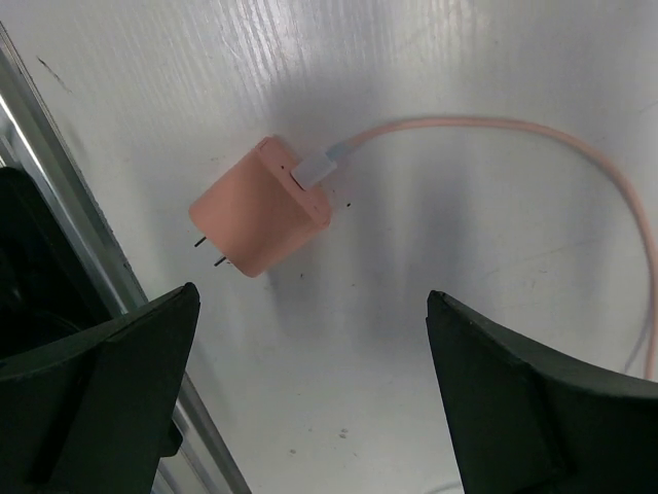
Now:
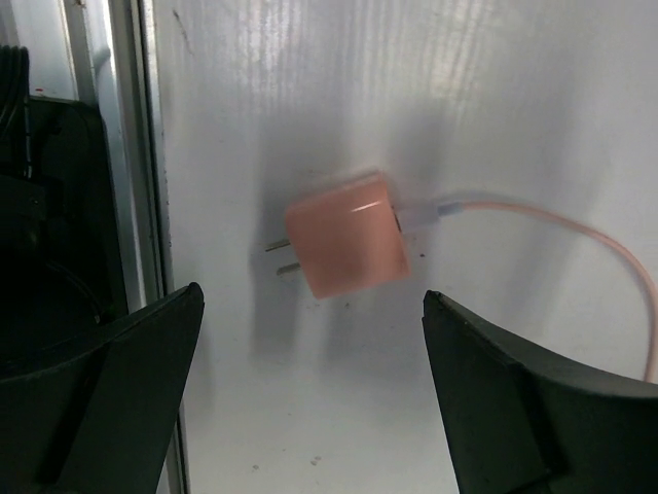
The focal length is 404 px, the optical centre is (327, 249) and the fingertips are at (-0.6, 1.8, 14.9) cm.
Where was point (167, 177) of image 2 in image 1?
[100, 208]
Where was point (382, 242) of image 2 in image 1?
[282, 205]
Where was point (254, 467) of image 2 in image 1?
[291, 452]
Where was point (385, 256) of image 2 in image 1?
[289, 218]
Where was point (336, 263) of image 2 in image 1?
[249, 241]
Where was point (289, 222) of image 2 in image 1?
[194, 217]
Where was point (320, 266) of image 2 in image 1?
[236, 247]
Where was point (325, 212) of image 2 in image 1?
[219, 195]
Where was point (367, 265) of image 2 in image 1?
[275, 231]
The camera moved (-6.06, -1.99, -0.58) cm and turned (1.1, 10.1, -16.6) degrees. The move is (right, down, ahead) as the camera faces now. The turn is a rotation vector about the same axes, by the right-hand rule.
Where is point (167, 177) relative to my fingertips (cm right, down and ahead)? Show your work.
In image 1: (100, 208)
Lens distortion: small
With the camera's turn undone = (100, 208) rotated by (-1.1, -10.1, 16.6) degrees = (21, 129)
Disparity in x = 21 − 167 = -146 px
Pixels from centre = 21 − 327 = -306 px
Depth = (focal length × move right − pixels from centre × move ahead) / disparity = (404 × (-6.06) − (-306) × (-0.58)) / (-146) = (-2448.24 − 177.48) / (-146) = -2625.72 / (-146) = 18.0 cm
Right of the camera = (x − centre x) × depth / focal length = (167 − 327) × 18.0 / 404 = -7.1 cm
Down from the camera = (y − centre y) × depth / focal length = (177 − 249) × 18.0 / 404 = -3.2 cm
From the fingertips = (right, down, depth) − fingertips = (-7.1, -3.2, 18.0) − (-0.6, 1.8, 14.9) = (-6.5, -5.0, 3.1) cm
Between the fingers? no
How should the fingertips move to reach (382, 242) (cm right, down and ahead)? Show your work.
In image 1: (282, 205)
Lens distortion: small
With the camera's turn undone = (282, 205) rotated by (-1.1, -10.1, 16.6) degrees = (223, 190)
Disparity in x = 223 − 382 = -159 px
Pixels from centre = 223 − 327 = -104 px
Depth = (focal length × move right − pixels from centre × move ahead) / disparity = (404 × (-6.06) − (-104) × (-0.58)) / (-159) = (-2448.24 − 60.32) / (-159) = -2508.56 / (-159) = 15.8 cm
Right of the camera = (x − centre x) × depth / focal length = (382 − 327) × 15.8 / 404 = 2.2 cm
Down from the camera = (y − centre y) × depth / focal length = (242 − 249) × 15.8 / 404 = -0.3 cm
From the fingertips = (right, down, depth) − fingertips = (2.2, -0.3, 15.8) − (-0.6, 1.8, 14.9) = (2.8, -2.1, 0.9) cm
Between the fingers? no
